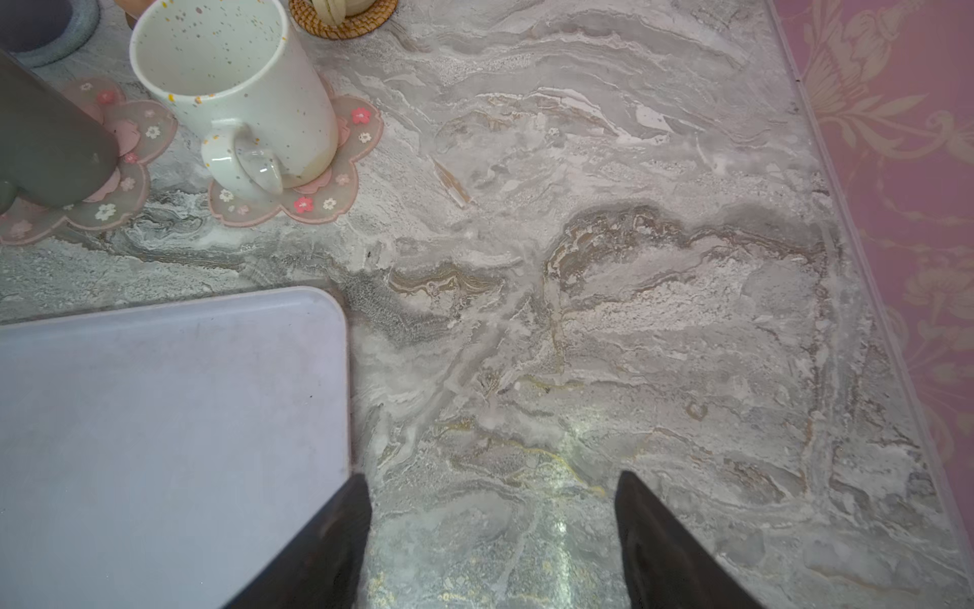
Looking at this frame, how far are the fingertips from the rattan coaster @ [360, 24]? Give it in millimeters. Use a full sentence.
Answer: The distance separating the rattan coaster @ [360, 24] from the fingertips is 397 mm.
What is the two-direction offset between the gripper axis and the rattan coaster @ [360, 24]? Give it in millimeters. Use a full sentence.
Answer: To line the gripper up with the rattan coaster @ [360, 24] in its own frame, it should move 120 mm to the left and 158 mm up.
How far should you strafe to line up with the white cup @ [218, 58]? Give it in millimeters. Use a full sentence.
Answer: The sideways correction needed to align the end effector with the white cup @ [218, 58] is 189 mm to the left.
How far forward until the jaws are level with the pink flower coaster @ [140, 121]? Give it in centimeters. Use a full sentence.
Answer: The fingertips would draw level with the pink flower coaster @ [140, 121] after a forward move of 27.6 cm.
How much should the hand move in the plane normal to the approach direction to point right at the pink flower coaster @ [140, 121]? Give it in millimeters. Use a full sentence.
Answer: To center the pink flower coaster @ [140, 121] on the tool axis, the gripper moves 304 mm to the left and 81 mm up.
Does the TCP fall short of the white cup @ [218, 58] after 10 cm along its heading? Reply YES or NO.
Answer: YES
